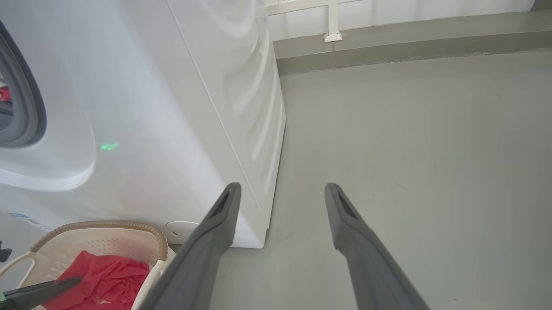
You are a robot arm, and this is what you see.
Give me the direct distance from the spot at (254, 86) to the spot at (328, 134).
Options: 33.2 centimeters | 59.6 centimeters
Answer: 33.2 centimeters
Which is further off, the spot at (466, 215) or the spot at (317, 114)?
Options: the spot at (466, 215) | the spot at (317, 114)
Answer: the spot at (317, 114)
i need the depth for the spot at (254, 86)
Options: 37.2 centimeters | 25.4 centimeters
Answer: 37.2 centimeters
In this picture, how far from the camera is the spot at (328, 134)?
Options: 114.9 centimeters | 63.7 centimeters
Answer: 63.7 centimeters
